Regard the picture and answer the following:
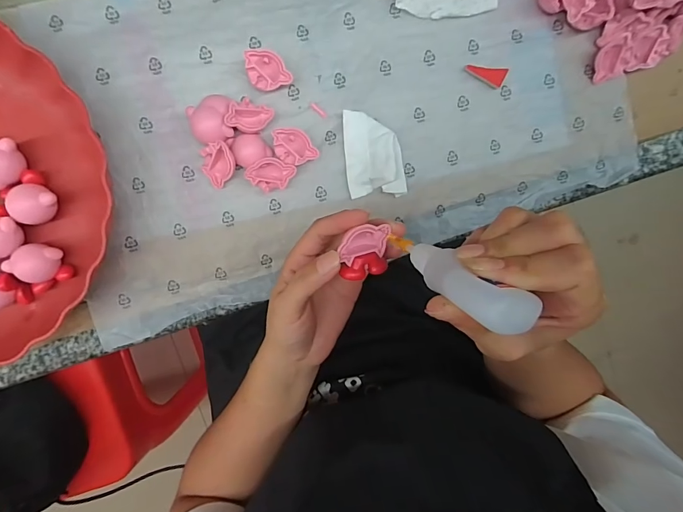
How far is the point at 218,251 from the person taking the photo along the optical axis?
1.006 ft

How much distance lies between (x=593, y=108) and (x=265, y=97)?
0.908ft

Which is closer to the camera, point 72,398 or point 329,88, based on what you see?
point 329,88

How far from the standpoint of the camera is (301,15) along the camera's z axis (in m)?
0.30

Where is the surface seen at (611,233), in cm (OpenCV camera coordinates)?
(87.0, -7.4, 123.9)

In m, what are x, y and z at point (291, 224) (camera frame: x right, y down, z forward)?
(-0.041, -0.026, 0.312)

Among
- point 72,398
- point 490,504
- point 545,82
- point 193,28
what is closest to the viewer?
point 490,504

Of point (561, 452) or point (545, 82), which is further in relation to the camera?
point (545, 82)

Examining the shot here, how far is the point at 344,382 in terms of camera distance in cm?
35.1

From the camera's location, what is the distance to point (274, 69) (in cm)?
29.0

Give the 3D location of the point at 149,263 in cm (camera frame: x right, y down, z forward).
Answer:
(-15.2, 0.5, 30.0)

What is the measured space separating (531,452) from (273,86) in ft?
1.05

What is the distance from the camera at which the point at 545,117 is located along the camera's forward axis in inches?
12.86

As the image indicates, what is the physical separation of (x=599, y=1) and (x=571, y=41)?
3.1 centimetres

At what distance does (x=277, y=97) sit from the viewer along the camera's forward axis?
30.2 cm

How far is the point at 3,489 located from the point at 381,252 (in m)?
0.60

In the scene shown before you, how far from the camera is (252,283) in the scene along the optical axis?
12.64 inches

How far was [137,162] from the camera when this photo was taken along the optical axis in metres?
0.29

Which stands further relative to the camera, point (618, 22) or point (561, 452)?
point (618, 22)

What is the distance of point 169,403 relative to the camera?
2.316ft

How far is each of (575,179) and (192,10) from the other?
0.35 m

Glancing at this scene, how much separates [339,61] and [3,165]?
25.6 centimetres

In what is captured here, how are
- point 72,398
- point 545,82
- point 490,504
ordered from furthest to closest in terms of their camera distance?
point 72,398 > point 545,82 > point 490,504
